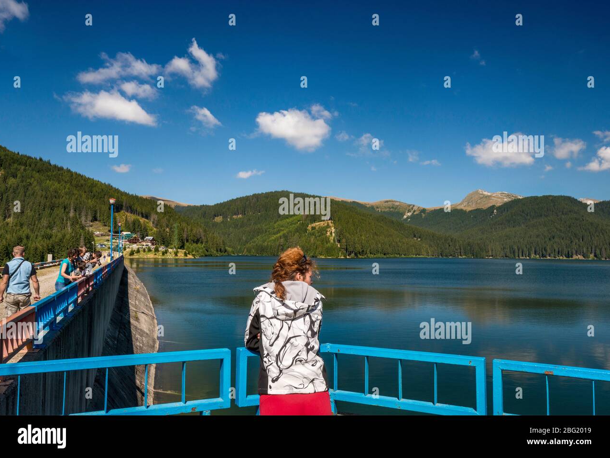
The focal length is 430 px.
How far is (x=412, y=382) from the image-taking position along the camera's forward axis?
23.0 m

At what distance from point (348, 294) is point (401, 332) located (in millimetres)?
25605

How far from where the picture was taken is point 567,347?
104ft

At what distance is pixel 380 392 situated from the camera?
21394mm

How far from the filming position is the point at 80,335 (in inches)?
476

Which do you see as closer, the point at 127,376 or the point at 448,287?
the point at 127,376

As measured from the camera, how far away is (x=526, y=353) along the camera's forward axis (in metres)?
29.3

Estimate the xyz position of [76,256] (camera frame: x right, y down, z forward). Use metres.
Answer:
(-8.48, 1.03, 16.10)

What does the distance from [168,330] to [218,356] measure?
110 feet

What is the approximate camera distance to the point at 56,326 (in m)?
9.19

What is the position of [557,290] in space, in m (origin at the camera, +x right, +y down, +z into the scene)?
(40.48, 9.83, 69.79)

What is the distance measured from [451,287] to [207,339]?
5082cm

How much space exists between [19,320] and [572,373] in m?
7.25

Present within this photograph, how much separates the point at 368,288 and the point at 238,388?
66802 millimetres

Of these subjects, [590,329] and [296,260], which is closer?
[296,260]

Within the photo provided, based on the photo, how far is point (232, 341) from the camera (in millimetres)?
31587

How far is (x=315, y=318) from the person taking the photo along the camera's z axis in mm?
3518

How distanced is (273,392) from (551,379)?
26.6 meters

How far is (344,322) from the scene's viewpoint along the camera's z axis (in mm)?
39378

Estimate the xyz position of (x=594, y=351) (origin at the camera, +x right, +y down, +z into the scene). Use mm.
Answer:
(20142, 8552, 30256)

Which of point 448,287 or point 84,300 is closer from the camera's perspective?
point 84,300

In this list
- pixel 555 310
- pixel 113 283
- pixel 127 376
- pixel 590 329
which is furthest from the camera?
pixel 555 310

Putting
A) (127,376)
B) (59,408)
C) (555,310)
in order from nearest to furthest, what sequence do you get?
(59,408) → (127,376) → (555,310)
